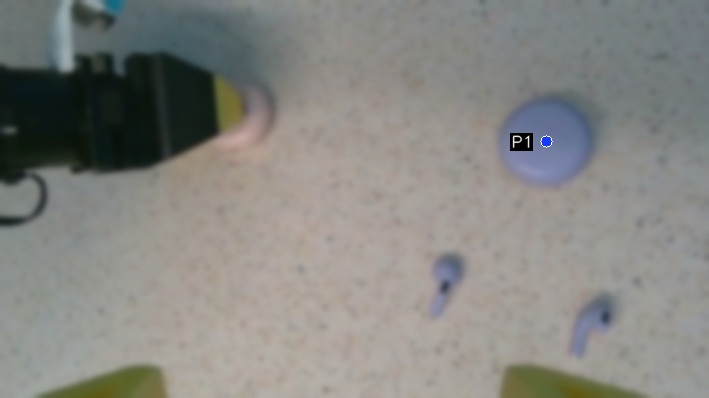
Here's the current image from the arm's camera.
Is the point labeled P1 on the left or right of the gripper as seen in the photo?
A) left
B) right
B

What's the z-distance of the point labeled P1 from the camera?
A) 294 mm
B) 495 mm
A

